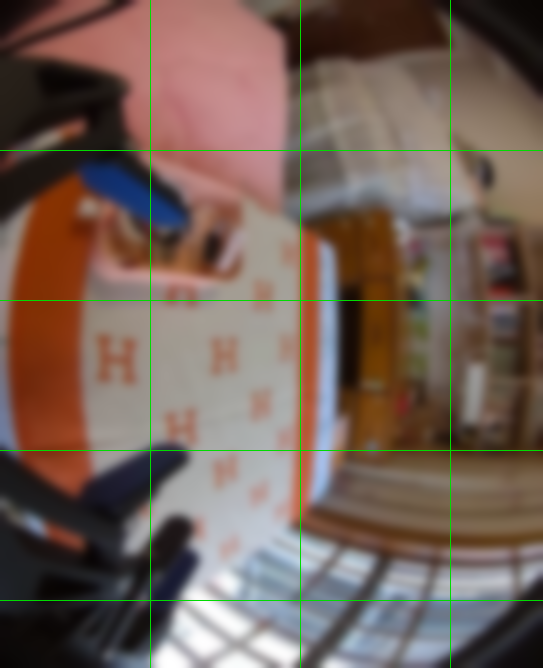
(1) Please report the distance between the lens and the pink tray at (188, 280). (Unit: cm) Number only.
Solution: 27
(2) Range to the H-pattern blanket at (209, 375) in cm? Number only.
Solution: 33
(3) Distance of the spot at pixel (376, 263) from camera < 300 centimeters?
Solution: yes
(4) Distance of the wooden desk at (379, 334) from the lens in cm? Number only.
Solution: 103
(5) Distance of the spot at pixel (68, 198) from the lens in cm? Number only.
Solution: 18
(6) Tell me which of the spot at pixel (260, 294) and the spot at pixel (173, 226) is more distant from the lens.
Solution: spot at pixel (260, 294)
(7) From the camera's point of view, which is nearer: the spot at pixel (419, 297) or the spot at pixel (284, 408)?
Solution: spot at pixel (284, 408)
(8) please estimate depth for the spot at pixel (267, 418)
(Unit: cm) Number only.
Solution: 42
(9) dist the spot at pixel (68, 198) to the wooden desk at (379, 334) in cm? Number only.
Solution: 112
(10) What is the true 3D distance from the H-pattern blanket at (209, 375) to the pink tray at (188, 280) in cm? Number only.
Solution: 13
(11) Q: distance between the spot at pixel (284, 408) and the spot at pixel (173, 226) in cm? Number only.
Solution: 40
